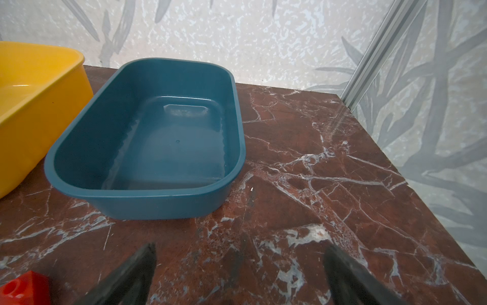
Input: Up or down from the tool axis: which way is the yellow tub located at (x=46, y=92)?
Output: Shift up.
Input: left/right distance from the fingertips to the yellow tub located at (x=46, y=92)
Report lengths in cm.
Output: Just about 21.3 cm left.
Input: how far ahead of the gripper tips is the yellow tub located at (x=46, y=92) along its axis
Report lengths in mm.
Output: Estimated 142 mm.
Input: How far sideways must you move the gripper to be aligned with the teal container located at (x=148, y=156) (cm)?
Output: Best guess: 11.5 cm left.
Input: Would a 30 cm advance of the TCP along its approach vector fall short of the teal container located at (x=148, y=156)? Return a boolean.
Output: false
